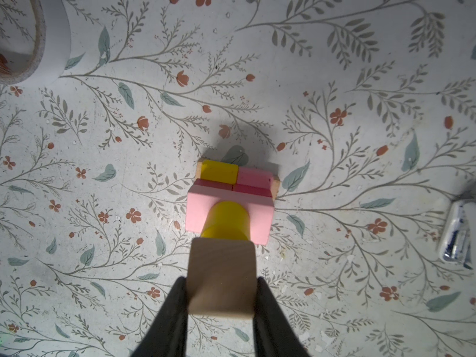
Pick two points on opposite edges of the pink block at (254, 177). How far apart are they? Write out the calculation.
True size ≈ 2.8 cm
Edges: (238, 174), (272, 181)
Apparent size = √((272 - 238)² + (181 - 174)²) = 35 px
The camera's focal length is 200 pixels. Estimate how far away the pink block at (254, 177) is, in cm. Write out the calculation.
Depth = focal length × true size / apparent size = 200 × 2.8 / 35 = 16.0 cm
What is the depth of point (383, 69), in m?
0.156
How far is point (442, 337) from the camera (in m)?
0.213
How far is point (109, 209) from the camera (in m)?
0.218
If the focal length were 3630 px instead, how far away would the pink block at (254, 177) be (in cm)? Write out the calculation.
Depth = focal length × true size / apparent size = 3630 × 2.8 / 35 = 290.4 cm
